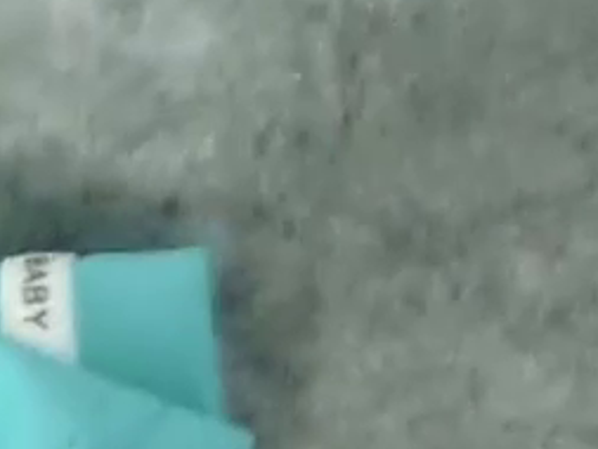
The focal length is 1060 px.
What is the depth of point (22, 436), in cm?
13.7
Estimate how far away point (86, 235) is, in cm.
16.1
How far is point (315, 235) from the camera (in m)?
0.162
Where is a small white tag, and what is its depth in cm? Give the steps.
Location: (29, 298)
Edges: (33, 253), (39, 348)
Size in the image = √((39 − 33)² + (348 − 253)²) = 95 px
Real size ≈ 1.3 cm
Depth = focal length × real size ÷ size in the image = 1060 × 1.3 ÷ 95 = 14.5 cm
